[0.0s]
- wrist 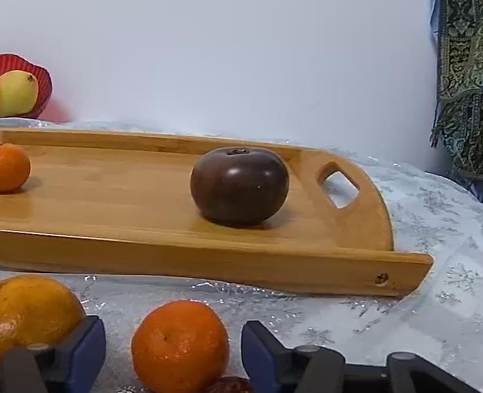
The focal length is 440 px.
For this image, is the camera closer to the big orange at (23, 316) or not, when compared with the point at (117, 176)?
Yes.
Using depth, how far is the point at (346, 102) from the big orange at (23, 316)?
Approx. 0.730 metres.
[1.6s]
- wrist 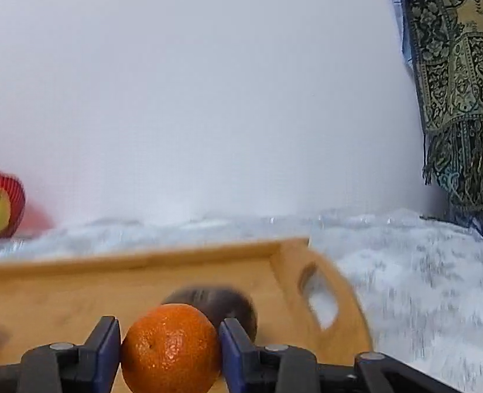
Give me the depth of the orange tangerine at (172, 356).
Approx. 0.116 metres.
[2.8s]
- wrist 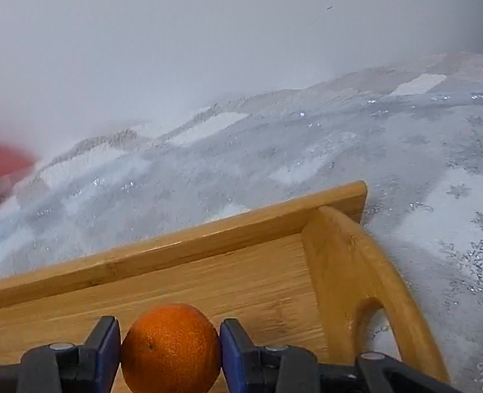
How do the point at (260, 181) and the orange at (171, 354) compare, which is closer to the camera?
The orange at (171, 354).
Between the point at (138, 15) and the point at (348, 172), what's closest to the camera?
The point at (348, 172).
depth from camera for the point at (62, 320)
Approx. 0.239 metres.
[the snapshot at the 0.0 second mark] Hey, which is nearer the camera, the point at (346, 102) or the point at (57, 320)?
The point at (57, 320).
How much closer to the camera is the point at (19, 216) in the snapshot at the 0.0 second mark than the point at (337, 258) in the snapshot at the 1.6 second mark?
0.184 metres.
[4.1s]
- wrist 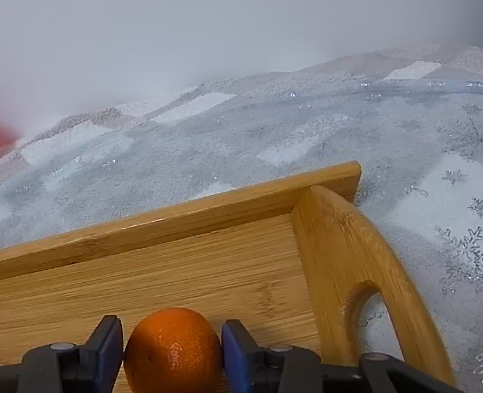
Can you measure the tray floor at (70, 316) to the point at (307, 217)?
Approx. 0.132 metres.
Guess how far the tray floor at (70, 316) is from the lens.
Approx. 0.208 metres.
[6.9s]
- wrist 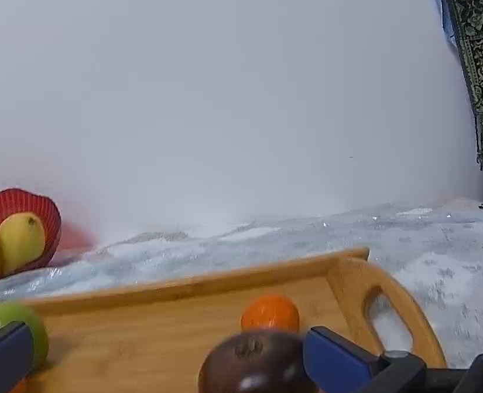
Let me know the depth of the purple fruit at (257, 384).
Approx. 0.192 metres.
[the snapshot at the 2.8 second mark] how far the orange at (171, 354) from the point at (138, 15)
Approx. 0.464 metres.
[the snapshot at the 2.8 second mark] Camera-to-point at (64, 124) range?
Approx. 0.561 metres.
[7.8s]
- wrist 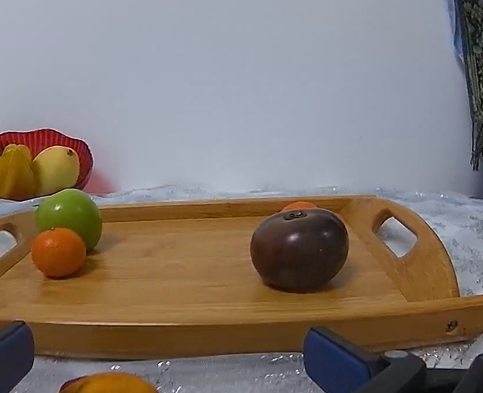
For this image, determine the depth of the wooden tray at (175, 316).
Approx. 0.211 metres.
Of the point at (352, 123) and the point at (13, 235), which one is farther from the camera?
The point at (352, 123).
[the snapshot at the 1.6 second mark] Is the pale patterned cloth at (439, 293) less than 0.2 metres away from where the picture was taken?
No.
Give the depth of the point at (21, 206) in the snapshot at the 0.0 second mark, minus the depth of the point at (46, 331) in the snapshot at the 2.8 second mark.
0.040 metres.
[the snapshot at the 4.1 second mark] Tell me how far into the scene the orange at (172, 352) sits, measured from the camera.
Approx. 0.129 metres.
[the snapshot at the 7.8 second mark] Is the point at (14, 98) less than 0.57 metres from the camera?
No.
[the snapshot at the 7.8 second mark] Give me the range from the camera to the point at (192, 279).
Approx. 0.299 metres.
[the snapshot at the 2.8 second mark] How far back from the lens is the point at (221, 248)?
Approx. 0.247 metres.
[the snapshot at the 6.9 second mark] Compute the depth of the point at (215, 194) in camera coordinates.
Approx. 0.708 metres.
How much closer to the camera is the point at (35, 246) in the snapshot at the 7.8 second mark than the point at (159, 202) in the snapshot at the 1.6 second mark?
0.447 metres.
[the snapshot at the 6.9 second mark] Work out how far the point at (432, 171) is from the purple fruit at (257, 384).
Approx. 0.603 metres.
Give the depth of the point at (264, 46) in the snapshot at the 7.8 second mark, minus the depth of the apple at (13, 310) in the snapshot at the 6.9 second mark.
0.454 metres.
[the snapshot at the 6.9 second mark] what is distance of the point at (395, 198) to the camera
Approx. 0.701 metres.
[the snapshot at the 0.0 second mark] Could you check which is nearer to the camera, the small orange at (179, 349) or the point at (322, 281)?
The small orange at (179, 349).
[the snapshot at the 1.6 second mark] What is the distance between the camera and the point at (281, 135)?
Approx. 0.738 metres.
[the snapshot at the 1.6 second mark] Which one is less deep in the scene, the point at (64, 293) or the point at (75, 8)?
The point at (64, 293).
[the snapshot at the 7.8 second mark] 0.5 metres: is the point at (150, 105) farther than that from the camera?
Yes.
